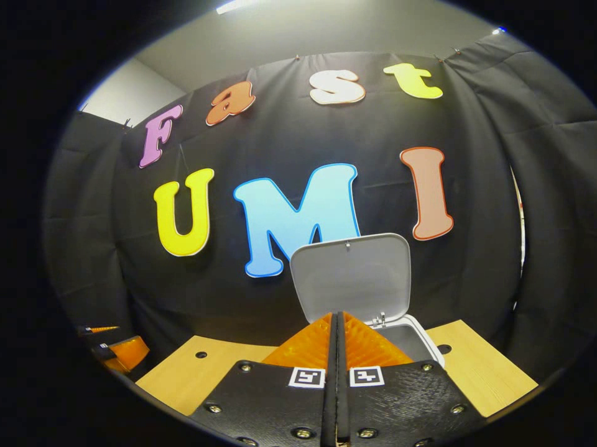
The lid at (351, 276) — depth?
About 29.2 centimeters
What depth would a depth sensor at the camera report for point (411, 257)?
About 48.1 centimeters
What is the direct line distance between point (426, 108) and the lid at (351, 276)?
About 65.2 centimeters
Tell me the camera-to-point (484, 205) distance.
About 41.3 centimeters
